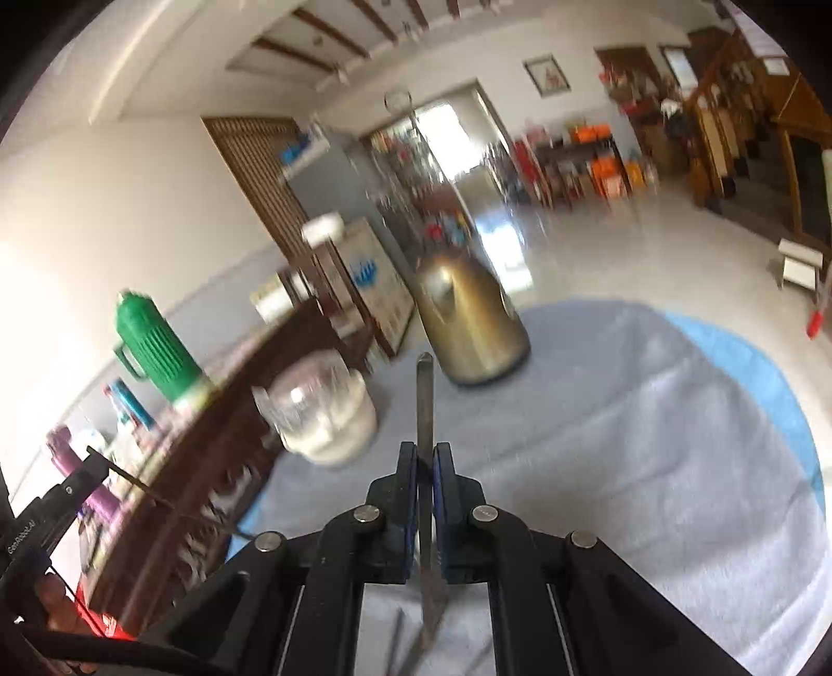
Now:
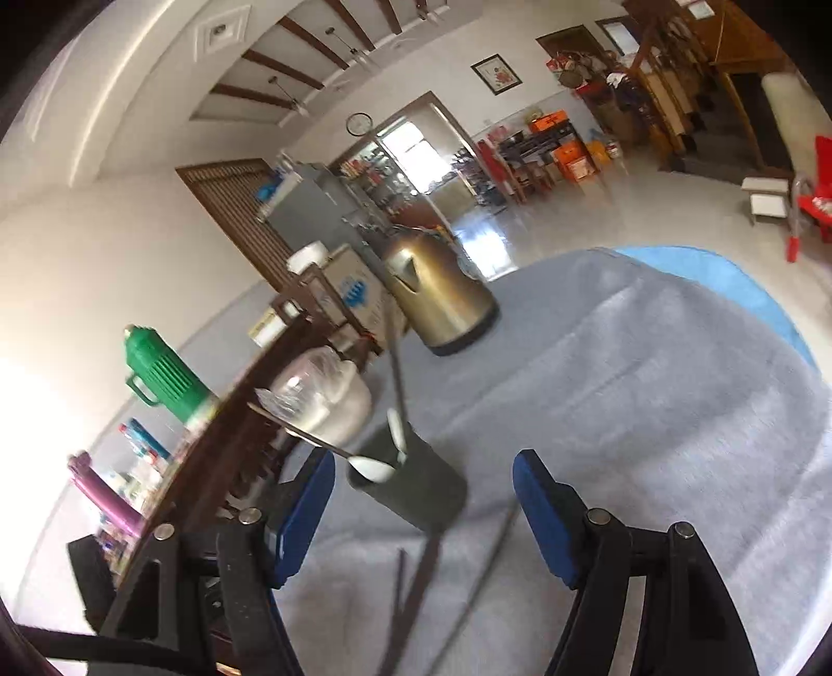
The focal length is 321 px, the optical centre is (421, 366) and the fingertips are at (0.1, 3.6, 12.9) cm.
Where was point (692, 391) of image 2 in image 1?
[715, 513]
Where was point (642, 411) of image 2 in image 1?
[666, 522]
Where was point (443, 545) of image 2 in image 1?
[445, 616]
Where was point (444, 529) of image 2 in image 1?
[448, 601]
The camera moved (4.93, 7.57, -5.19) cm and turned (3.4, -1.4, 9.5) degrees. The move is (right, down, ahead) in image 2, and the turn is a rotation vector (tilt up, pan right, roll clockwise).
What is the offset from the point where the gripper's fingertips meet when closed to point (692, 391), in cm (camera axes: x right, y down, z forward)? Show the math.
Same point in image 1: (715, 513)
Lens distortion: too large to triangulate
Depth by eye ~ 21.3 cm
Right of the camera ~ 24.8 cm
Down from the camera ~ 2.3 cm
From the fingertips = (right, down, depth) - fingertips = (24.8, 2.3, 21.3) - (0.1, 3.6, 12.9) = (24.7, -1.3, 8.4) cm
Between the fingers? no
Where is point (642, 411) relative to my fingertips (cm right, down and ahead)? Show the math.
Same point in image 1: (666, 522)
Lens distortion: too large to triangulate
Depth by eye ~ 24.3 cm
Right of the camera ~ 20.6 cm
Down from the camera ~ 4.1 cm
From the fingertips = (right, down, depth) - fingertips = (20.6, 4.1, 24.3) - (0.1, 3.6, 12.9) = (20.5, 0.5, 11.4) cm
Between the fingers? no
